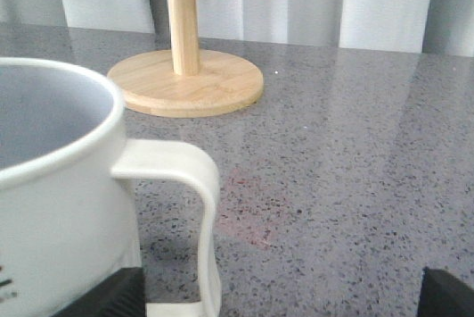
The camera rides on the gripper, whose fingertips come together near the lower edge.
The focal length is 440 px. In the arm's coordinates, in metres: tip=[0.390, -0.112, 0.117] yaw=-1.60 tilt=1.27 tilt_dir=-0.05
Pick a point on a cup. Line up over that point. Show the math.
Cup: pixel (62, 195)
Spot straight below the gripper: below the picture
Error right in the picture ≈ -0.055 m
Error up in the picture ≈ 0.008 m
Picture right, in the arm's axes = (cos(yaw), sin(yaw)) = (cos(-1.60), sin(-1.60)) = (-0.029, -1.000)
Picture up, in the arm's axes = (-sin(yaw), cos(yaw)) = (1.000, -0.029)
Move = error right × picture right + error up × picture up = -0.055 × (-0.029, -1.000) + 0.008 × (1.000, -0.029) = (0.010, 0.055) m
Goal = tip + move = (0.390, -0.112) + (0.010, 0.055) = (0.400, -0.057) m
Distance to move = √(0.010² + 0.055²) = 0.056 m
Lined up to begin with (within 0.02 m)? 0.056 ≥ 0.02, so no
